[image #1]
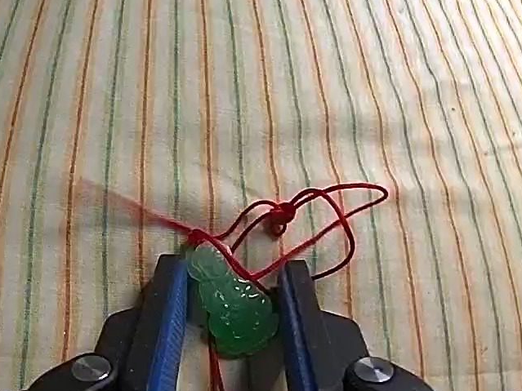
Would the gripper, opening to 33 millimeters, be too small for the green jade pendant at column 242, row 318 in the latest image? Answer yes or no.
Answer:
no
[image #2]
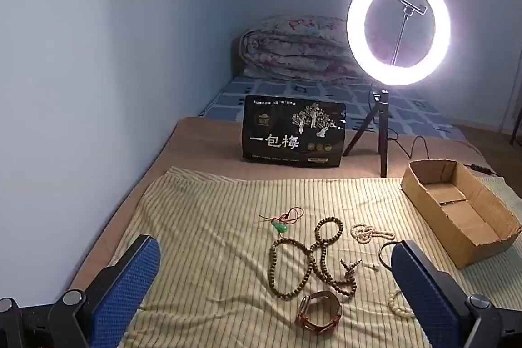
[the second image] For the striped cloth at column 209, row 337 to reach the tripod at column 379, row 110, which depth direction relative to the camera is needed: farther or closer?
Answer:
farther
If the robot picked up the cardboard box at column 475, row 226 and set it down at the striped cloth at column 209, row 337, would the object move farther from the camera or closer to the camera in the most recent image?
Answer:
closer
